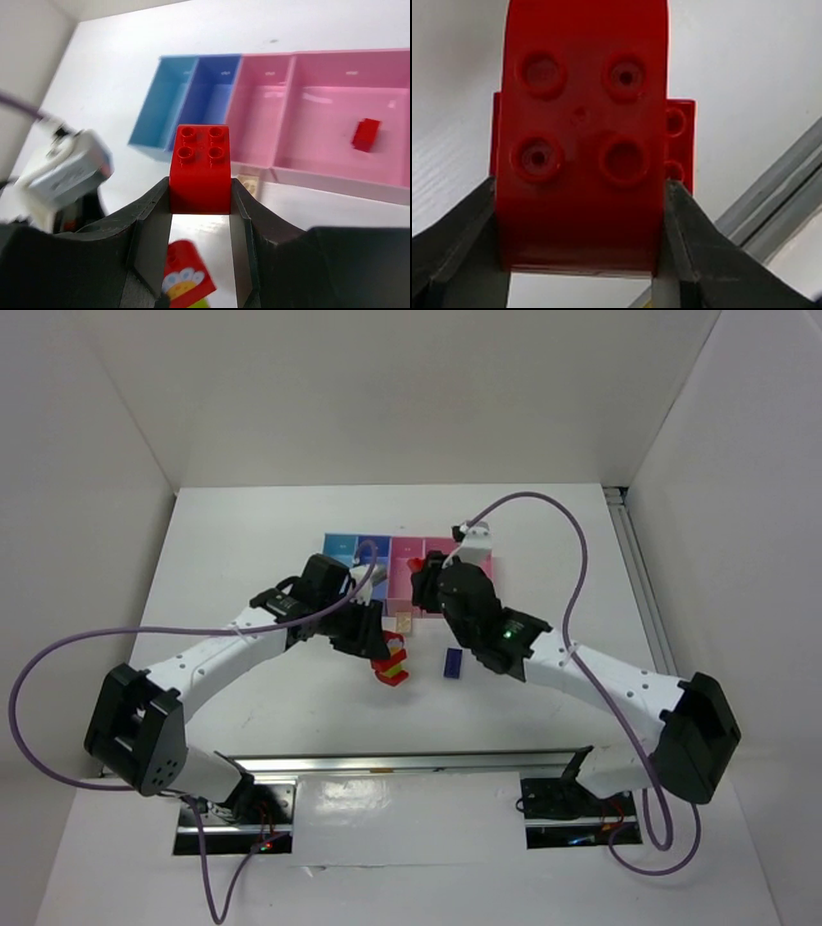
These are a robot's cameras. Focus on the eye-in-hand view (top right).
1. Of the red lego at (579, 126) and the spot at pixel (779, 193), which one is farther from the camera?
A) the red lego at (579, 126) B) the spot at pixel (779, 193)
B)
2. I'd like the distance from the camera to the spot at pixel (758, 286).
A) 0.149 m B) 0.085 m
B)
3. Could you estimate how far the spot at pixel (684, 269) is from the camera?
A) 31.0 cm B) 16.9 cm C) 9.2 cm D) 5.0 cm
C)
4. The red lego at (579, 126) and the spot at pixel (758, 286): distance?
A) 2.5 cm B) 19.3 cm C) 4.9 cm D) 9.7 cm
C)
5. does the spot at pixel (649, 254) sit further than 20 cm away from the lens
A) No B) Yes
A)
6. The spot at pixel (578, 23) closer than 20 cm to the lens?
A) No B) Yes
B)
